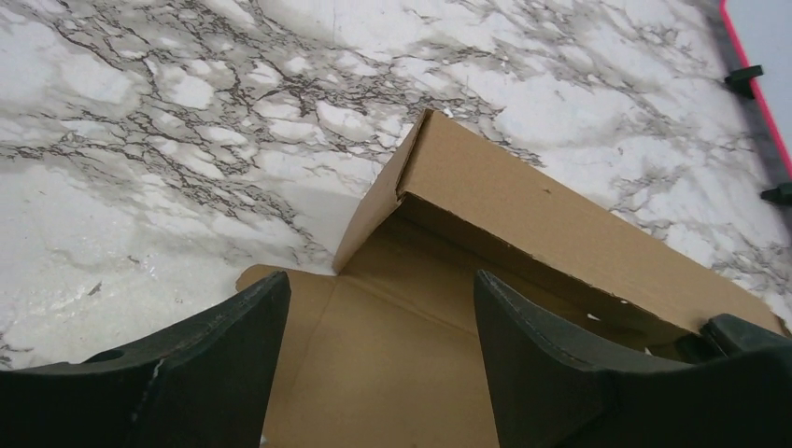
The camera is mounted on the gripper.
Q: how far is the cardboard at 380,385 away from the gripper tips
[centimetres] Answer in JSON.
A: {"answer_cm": 9.7}
